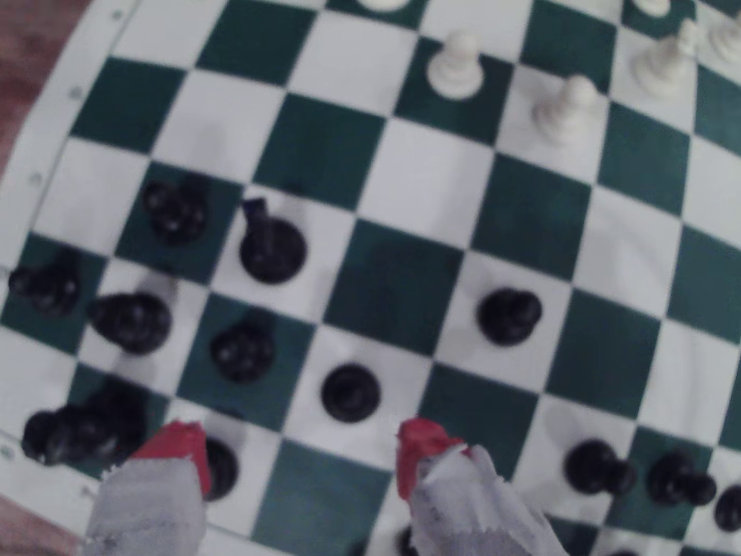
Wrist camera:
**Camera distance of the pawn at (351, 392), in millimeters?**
The pawn at (351, 392) appears at a camera distance of 180 mm.

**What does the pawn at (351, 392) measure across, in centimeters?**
The real width of the pawn at (351, 392) is roughly 1.7 cm.

